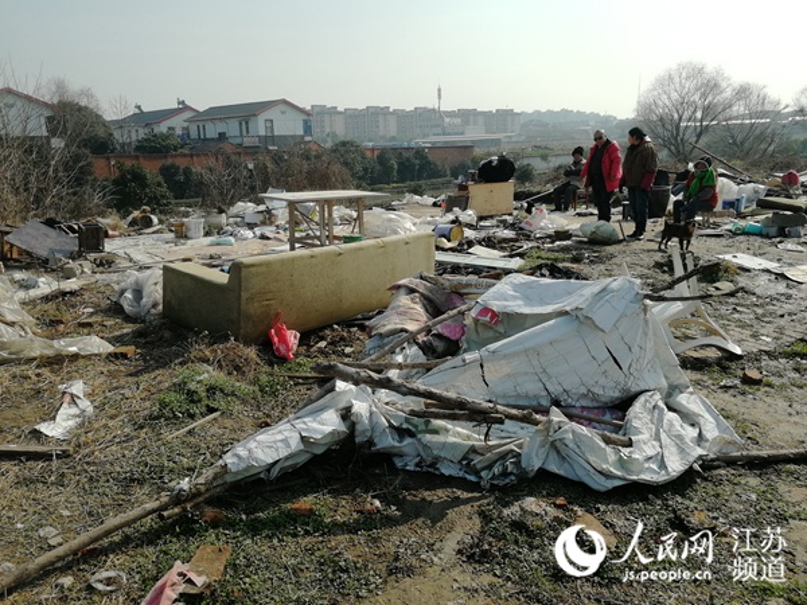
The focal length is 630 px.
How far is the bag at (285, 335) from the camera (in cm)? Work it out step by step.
Edge pixels: (279, 311), (279, 358)
Physical span ≈ 32.3 cm
Span in pixels = 358 - 311 = 47 px
Depth = focal length * physical span / span in pixels = 630 * 32.3 / 47 = 433.0 cm
